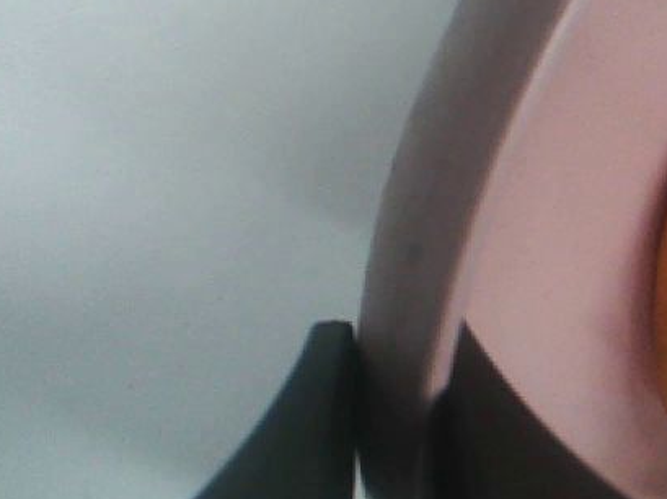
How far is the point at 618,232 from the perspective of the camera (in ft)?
0.495

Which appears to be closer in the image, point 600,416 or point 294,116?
point 600,416

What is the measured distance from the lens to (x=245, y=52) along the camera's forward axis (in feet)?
0.764

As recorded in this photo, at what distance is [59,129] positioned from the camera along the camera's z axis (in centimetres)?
21.3

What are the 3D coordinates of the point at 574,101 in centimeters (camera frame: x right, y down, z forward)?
(3.9, -2.4, 12.9)

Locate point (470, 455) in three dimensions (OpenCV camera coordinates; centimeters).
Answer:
(1.4, 2.1, 8.5)

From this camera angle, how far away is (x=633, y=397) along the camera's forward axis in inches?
6.46

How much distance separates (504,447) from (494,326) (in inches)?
1.97

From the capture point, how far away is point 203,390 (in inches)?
10.54

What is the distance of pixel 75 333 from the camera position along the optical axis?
23.8cm

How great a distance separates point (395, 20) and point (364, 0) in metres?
0.015

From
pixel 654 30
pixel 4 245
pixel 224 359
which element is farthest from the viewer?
pixel 224 359

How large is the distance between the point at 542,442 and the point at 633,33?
0.077 m

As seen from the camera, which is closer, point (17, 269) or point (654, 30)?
point (654, 30)

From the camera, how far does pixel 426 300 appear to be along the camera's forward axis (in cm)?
9.1

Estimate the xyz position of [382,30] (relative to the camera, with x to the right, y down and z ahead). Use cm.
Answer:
(1.6, -7.1, 25.8)

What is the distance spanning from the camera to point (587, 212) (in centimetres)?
14.3

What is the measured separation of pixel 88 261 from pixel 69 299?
0.46 inches

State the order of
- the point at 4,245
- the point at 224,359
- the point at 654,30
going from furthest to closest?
the point at 224,359 → the point at 4,245 → the point at 654,30

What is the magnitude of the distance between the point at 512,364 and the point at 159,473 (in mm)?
163

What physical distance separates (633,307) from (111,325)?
14.8 cm

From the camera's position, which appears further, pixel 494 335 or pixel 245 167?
pixel 245 167

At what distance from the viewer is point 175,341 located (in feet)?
0.838
